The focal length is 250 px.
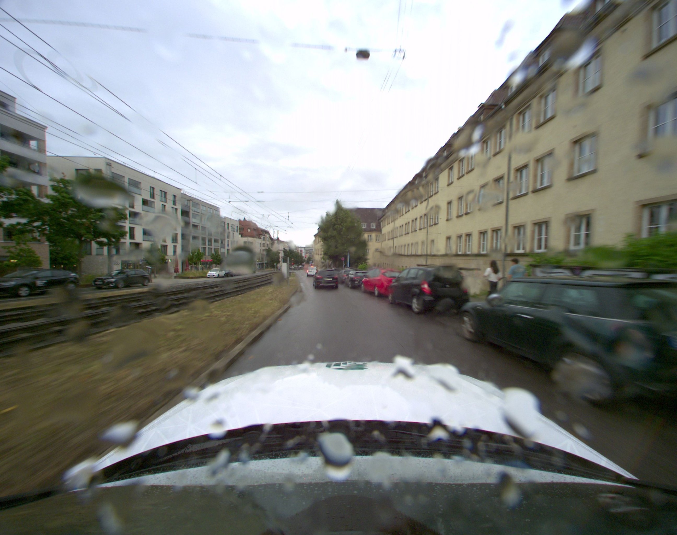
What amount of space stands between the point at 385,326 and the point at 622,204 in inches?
484

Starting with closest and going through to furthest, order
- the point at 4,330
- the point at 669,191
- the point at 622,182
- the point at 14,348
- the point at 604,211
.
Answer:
1. the point at 14,348
2. the point at 4,330
3. the point at 669,191
4. the point at 622,182
5. the point at 604,211

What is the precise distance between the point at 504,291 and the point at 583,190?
12766 millimetres

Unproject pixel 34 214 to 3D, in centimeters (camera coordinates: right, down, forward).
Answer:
(-2064, -342, 1691)

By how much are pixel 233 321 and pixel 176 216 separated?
2581 inches

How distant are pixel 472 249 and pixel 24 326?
25.9 metres

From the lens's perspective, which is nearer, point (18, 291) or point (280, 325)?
point (280, 325)

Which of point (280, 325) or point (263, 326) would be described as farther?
point (280, 325)

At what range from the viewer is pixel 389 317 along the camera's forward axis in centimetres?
760

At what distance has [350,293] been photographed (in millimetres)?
15731

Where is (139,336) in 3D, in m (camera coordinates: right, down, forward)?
(-3.86, 1.31, 4.80)

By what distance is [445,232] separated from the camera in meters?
29.0

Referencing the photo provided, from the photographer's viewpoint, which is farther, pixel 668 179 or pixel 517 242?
pixel 517 242

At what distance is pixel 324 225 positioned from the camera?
5417 centimetres

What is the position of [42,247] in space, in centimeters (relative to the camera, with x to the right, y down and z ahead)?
(-3894, -237, 3279)

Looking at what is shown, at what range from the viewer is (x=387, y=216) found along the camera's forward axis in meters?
63.8

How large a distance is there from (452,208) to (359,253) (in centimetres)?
2207

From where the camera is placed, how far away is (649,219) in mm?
10224

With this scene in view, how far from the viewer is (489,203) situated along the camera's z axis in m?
20.4

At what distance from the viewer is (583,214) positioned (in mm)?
12736

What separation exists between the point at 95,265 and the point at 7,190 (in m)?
33.7

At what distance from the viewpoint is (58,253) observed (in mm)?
36056

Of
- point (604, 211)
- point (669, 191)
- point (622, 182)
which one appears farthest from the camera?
point (604, 211)
